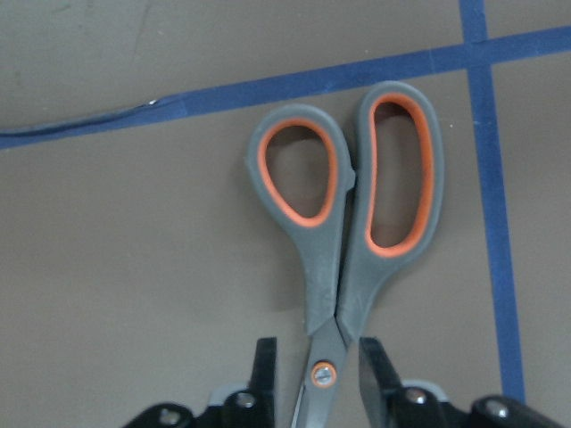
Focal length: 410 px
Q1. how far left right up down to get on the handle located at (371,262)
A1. To point right at the handle located at (371,262), I need to shift 0.022 m to the right and 0.038 m up.

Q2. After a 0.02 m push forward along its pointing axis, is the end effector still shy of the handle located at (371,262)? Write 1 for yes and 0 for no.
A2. 0

